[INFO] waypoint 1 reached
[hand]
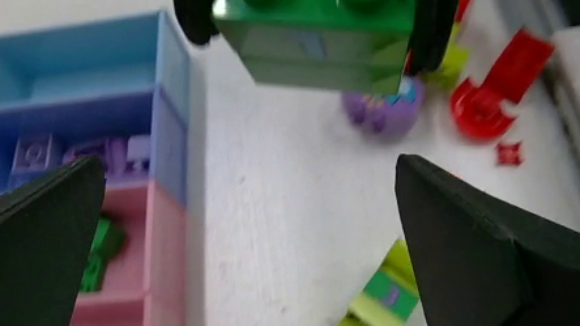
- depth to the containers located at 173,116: 0.407 m
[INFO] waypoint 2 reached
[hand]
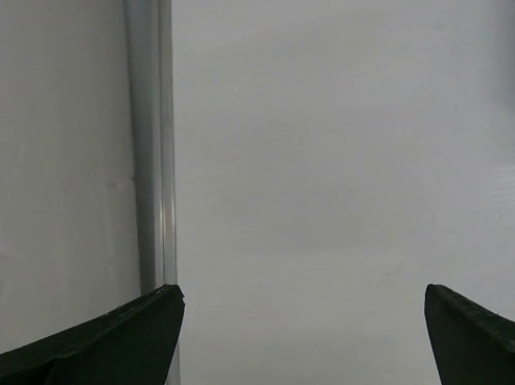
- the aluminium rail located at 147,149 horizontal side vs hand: left
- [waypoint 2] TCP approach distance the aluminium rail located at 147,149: 0.262 m
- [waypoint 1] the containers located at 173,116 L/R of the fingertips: left
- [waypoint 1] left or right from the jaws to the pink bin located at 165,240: left
